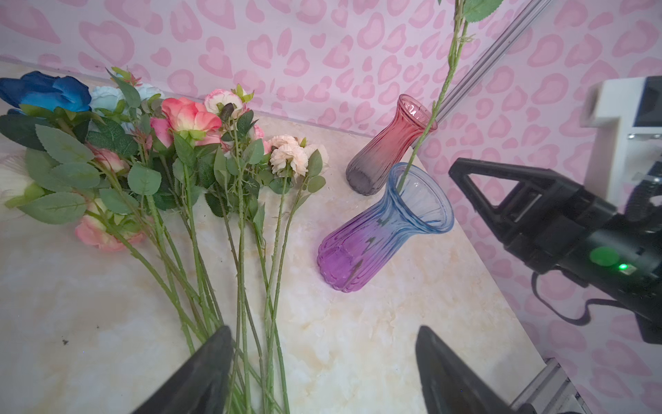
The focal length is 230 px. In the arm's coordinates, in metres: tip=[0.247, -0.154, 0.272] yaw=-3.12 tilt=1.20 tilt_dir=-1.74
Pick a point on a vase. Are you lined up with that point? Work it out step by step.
Vase: at (357, 249)
Spot straight below the gripper: (221, 388)
Error right in the image ≈ 0.138 m
Error up in the image ≈ 0.154 m
Image right, in the arm's axes = (cos(yaw), sin(yaw)) = (cos(-3.12), sin(-3.12)) = (-1.000, -0.022)
Image up, in the arm's axes = (-sin(yaw), cos(yaw)) = (0.022, -1.000)
Move = error right × image right + error up × image up = 0.138 × (-1.000, -0.022) + 0.154 × (0.022, -1.000) = (-0.135, -0.157) m
New position = tip + move = (0.247, -0.154) + (-0.135, -0.157) = (0.112, -0.311) m
Length of the move = √((-0.135)² + (-0.157)²) = 0.207 m
Lined up (within 0.02 m)? 0.207 ≥ 0.02, so no
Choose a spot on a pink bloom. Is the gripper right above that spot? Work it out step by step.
Pink bloom: at (187, 114)
Spot straight below the gripper: (221, 388)
Error right in the image ≈ -0.149 m
Error up in the image ≈ 0.321 m
Image right, in the arm's axes = (cos(yaw), sin(yaw)) = (cos(-3.12), sin(-3.12)) = (-1.000, -0.022)
Image up, in the arm's axes = (-sin(yaw), cos(yaw)) = (0.022, -1.000)
Move = error right × image right + error up × image up = -0.149 × (-1.000, -0.022) + 0.321 × (0.022, -1.000) = (0.156, -0.318) m
New position = tip + move = (0.247, -0.154) + (0.156, -0.318) = (0.403, -0.472) m
Length of the move = √(0.156² + (-0.318)²) = 0.354 m
Lined up (within 0.02 m)? 0.354 ≥ 0.02, so no
